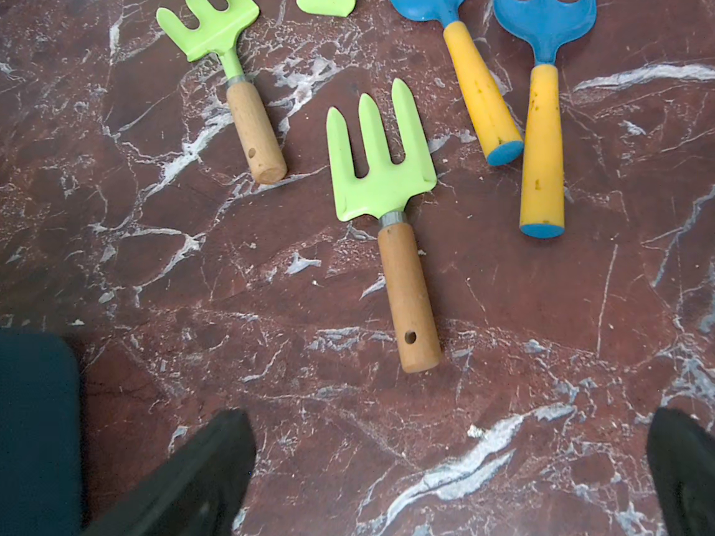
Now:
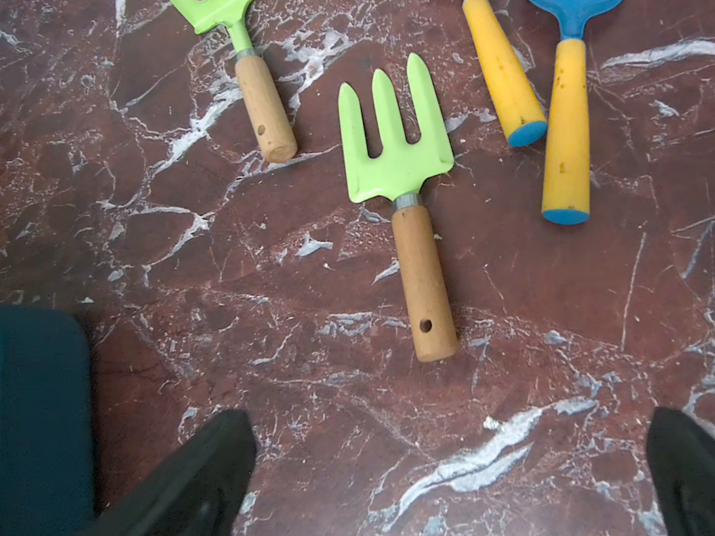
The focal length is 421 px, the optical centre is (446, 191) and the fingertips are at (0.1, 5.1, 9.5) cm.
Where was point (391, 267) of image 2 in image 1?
[377, 282]
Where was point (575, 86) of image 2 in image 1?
[549, 108]
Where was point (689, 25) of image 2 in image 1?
[653, 51]
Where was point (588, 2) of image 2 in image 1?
[560, 30]
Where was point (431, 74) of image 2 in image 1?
[415, 97]
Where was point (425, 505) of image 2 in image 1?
[412, 514]
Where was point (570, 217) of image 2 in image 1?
[546, 231]
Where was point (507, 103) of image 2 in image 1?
[486, 124]
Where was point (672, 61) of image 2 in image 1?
[639, 84]
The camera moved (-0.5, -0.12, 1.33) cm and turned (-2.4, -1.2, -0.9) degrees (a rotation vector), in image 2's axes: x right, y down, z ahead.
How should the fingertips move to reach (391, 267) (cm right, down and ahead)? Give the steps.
In image 1: (377, 282)
Lens distortion: small
With the camera's turn undone = (377, 282) rotated by (2.4, 1.2, 0.9) degrees = (385, 262)
Disparity in x = 385 − 391 = -6 px, too small to triangulate
Estimated depth ≈ 26.3 cm
Right of the camera ≈ -3.5 cm
Down from the camera ≈ 4.4 cm
From the fingertips = (right, down, depth) − fingertips = (-3.5, 4.4, 26.3) − (0.1, 5.1, 9.5) = (-3.6, -0.7, 16.8) cm
Would closing now pinch that exact spot? no
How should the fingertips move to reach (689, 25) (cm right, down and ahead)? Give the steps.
In image 1: (653, 51)
Lens distortion: small
With the camera's turn undone = (653, 51) rotated by (2.4, 1.2, 0.9) degrees = (670, 33)
Disparity in x = 670 − 689 = -19 px
Pixels from centre = 670 − 446 = 224 px
Depth = (focal length × move right − pixels from centre × move ahead) / disparity = (421 × (-0.5) − 224 × 1.33) / (-19) = (-210.5 − 297.92) / (-19) = -508.42 / (-19) = 26.8 cm
Right of the camera ≈ 15.6 cm
Down from the camera ≈ -9.8 cm
From the fingertips = (right, down, depth) − fingertips = (15.6, -9.8, 26.8) − (0.1, 5.1, 9.5) = (15.5, -14.9, 17.3) cm
Would closing now pinch that exact spot? no
